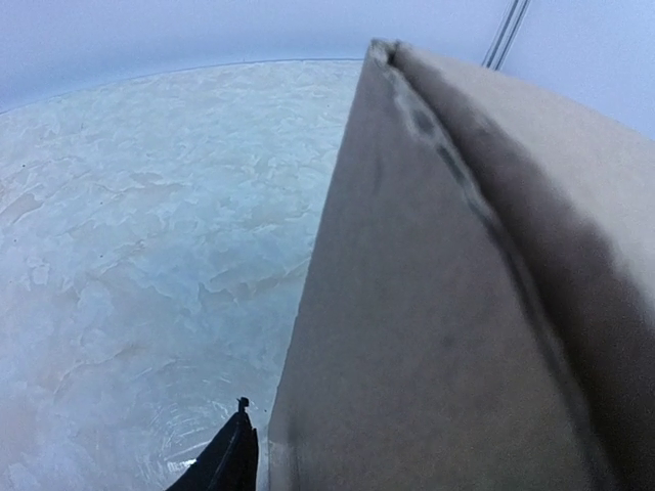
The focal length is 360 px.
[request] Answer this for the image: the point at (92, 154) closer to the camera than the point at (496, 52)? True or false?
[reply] True.
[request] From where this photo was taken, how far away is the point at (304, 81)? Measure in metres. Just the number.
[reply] 0.419
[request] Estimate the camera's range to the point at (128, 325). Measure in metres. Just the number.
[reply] 0.186
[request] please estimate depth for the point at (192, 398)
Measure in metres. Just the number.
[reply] 0.170
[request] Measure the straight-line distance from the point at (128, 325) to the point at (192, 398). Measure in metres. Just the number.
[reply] 0.059
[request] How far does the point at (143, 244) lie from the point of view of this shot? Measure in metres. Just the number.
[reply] 0.223
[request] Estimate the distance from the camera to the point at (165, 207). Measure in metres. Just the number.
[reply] 0.248
